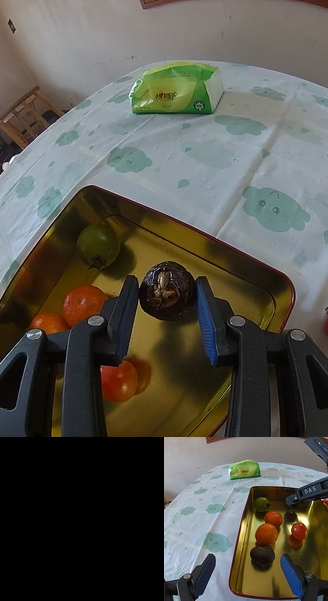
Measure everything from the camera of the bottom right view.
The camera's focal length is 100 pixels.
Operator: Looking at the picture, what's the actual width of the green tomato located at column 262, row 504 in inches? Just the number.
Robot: 1.4
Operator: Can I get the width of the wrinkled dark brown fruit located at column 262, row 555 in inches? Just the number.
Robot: 1.5
